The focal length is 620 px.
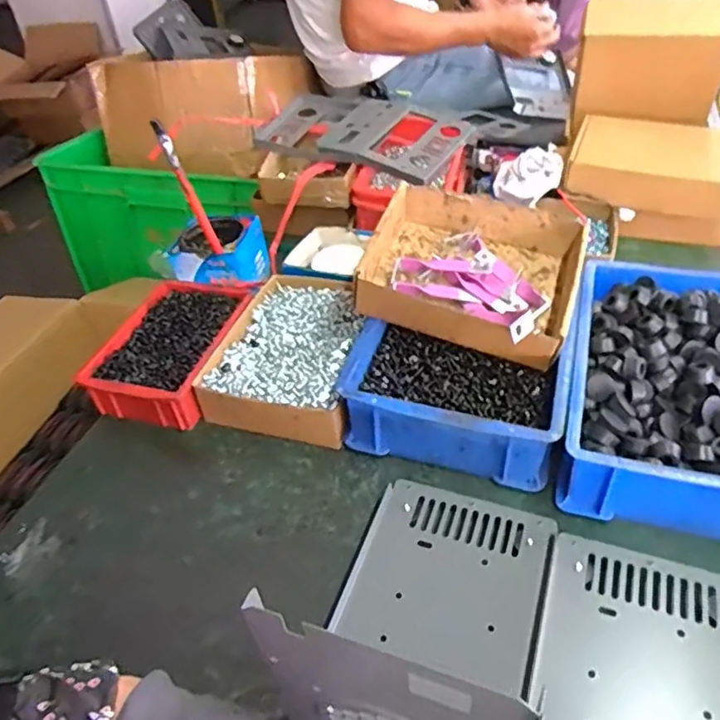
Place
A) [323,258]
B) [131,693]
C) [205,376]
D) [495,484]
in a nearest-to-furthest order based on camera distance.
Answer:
[131,693] → [495,484] → [205,376] → [323,258]

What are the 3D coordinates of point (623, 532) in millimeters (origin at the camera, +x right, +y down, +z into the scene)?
(228, 150, 537)

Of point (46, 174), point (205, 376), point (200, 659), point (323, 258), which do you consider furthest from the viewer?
point (46, 174)

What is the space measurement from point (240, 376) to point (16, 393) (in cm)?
53.9

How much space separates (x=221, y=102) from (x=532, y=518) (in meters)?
1.01

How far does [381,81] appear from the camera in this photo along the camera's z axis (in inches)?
48.09

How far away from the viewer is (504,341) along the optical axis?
60.6cm

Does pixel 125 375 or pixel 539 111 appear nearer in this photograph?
pixel 125 375

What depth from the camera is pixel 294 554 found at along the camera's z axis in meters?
0.55

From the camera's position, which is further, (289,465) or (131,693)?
(289,465)

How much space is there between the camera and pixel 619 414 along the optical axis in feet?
1.80

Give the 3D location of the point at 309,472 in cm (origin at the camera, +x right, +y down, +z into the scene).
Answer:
(-5.0, 11.3, 62.0)

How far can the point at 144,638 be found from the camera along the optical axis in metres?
0.51

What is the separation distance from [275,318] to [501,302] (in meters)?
0.27

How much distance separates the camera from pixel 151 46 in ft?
4.53

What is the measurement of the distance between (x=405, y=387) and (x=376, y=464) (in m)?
0.08

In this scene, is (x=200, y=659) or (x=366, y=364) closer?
(x=200, y=659)

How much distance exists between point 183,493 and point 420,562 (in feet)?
0.81

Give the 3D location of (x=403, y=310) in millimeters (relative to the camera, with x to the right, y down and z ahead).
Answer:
(44, -50, 633)

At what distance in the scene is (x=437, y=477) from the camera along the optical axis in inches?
23.43

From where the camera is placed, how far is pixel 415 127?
0.95 meters

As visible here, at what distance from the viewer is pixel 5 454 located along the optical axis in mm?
1005

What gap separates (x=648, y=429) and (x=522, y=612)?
8.03 inches
